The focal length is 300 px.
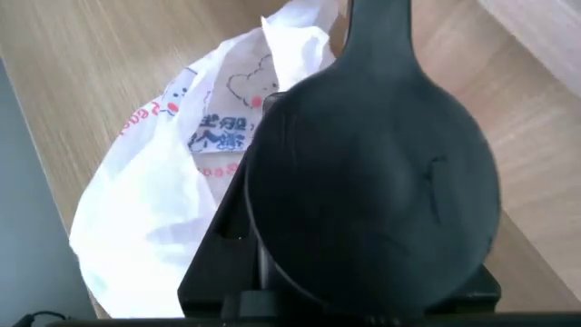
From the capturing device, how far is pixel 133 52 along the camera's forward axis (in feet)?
1.166

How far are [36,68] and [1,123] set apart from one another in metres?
0.853

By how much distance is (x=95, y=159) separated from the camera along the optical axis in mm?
298

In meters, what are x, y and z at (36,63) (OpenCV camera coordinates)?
(-0.284, -0.110, 0.328)

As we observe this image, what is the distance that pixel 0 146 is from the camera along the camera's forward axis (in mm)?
888

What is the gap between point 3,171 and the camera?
862 millimetres

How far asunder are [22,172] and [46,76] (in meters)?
0.769

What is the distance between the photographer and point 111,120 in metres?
0.317

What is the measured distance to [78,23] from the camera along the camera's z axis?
1.173 ft

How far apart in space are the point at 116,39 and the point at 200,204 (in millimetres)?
281

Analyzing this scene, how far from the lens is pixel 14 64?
1.059ft

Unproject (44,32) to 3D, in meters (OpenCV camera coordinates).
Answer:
(-0.289, -0.152, 0.345)

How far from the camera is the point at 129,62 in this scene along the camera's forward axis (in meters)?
0.349

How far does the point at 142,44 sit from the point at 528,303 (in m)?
0.534

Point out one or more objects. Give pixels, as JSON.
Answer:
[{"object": "bag", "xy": [155, 200]}]
